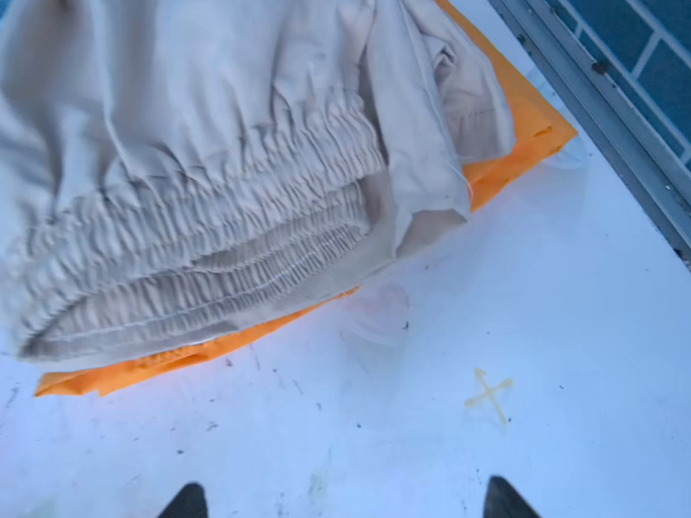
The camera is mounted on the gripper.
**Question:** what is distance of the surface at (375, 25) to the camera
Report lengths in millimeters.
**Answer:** 181mm

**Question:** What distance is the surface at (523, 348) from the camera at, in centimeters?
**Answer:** 22.3cm

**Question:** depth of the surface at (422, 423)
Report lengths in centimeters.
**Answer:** 21.5cm

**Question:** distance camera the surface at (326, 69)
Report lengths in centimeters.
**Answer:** 17.5cm

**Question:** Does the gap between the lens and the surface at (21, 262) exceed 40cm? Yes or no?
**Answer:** No

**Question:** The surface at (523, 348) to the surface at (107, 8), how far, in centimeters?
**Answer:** 25.3cm

